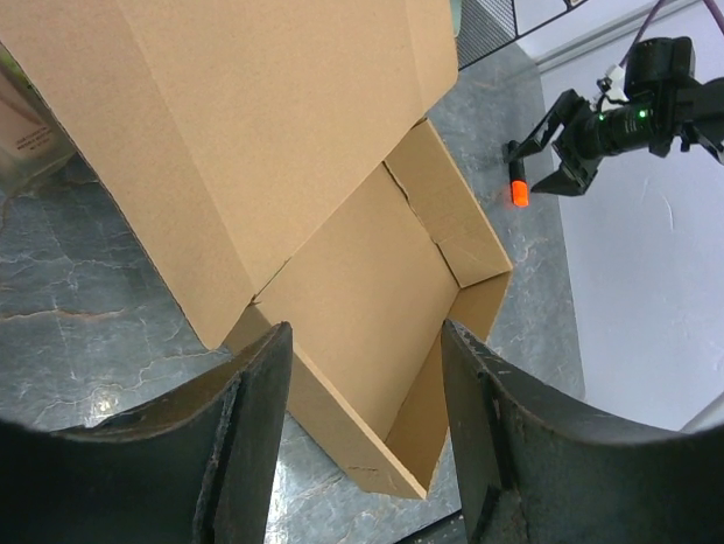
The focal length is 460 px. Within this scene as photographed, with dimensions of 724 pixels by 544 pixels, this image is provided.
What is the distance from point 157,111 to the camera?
0.18 metres

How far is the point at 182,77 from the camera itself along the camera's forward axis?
0.19 m

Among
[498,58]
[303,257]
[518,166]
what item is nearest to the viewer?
[303,257]

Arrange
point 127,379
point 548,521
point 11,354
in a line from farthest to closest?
1. point 127,379
2. point 11,354
3. point 548,521

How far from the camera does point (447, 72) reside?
41.0 centimetres

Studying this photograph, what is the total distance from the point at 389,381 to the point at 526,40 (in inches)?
29.87

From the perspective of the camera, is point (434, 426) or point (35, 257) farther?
point (434, 426)

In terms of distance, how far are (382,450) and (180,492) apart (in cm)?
24.7

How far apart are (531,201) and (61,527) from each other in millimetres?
764

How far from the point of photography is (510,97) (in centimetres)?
74.5

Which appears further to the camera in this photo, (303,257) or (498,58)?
(498,58)

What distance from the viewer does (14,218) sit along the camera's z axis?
225 millimetres

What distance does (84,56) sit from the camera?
14.9 centimetres

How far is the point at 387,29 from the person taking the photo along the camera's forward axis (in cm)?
32.5

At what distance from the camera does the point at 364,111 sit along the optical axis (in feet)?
1.05

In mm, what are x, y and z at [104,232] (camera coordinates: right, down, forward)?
(-143, -22, 254)

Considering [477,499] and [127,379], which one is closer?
[477,499]

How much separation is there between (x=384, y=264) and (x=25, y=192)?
0.899ft

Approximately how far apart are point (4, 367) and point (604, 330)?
829mm

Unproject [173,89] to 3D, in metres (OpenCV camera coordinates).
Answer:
(-0.077, -0.075, 0.187)

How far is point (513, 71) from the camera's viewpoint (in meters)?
0.78

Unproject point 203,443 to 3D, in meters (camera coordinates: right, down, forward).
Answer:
(-0.024, 0.026, 0.070)

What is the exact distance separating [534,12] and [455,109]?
1.161ft
